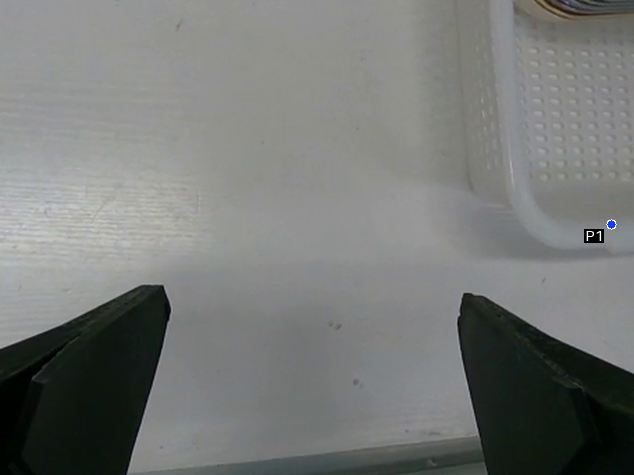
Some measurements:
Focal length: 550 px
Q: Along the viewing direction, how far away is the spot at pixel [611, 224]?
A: It's about 11.7 inches away.
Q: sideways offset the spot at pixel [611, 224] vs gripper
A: Just about 6.2 inches to the right.
